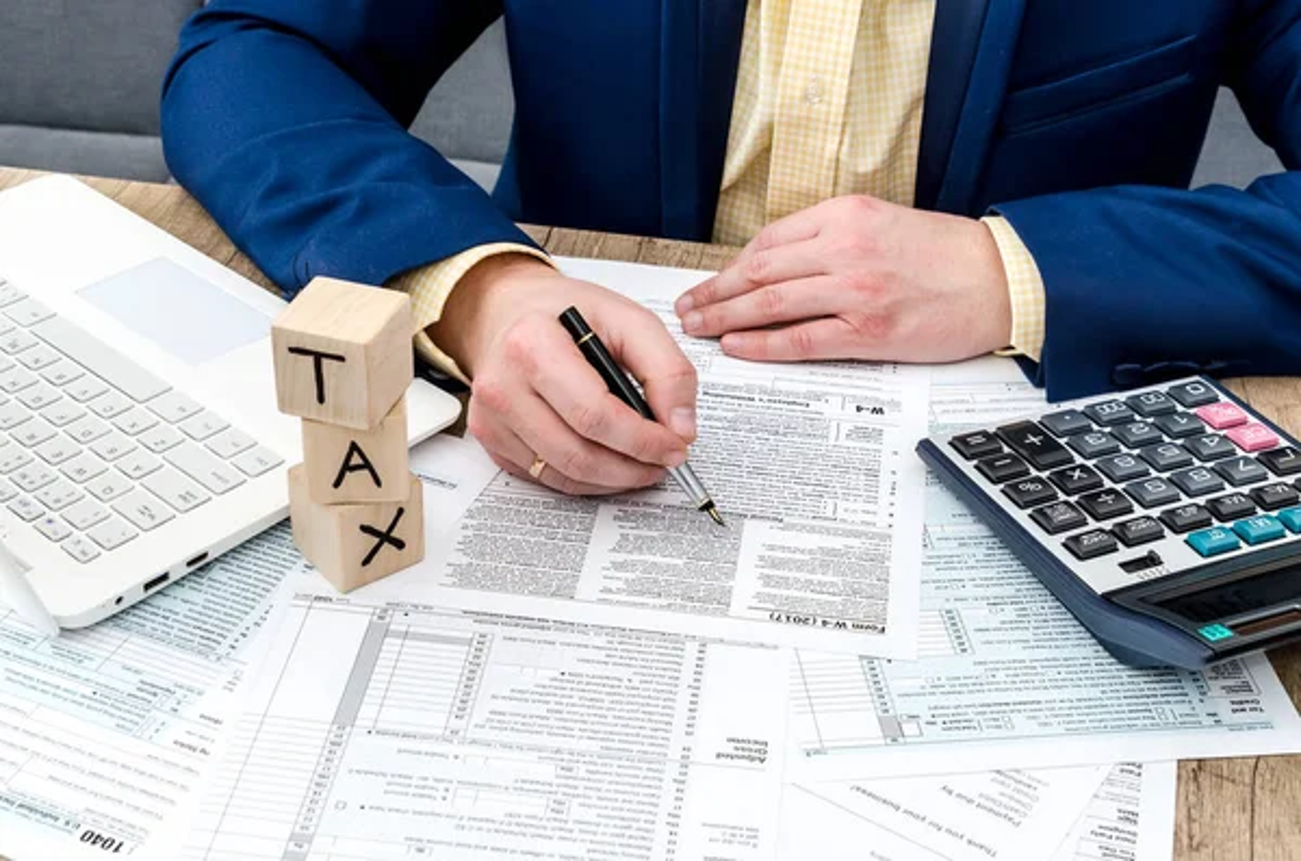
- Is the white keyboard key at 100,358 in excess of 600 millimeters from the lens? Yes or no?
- Yes.
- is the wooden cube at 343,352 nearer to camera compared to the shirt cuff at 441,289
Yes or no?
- Yes.
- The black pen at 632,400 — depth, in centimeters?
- Its depth is about 87.2 centimeters.
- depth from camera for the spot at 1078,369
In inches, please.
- It's roughly 37.9 inches from the lens.
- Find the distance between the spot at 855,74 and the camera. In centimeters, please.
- 112.1 centimeters, roughly.
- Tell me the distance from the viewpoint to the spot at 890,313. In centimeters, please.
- Depth: 97.4 centimeters.
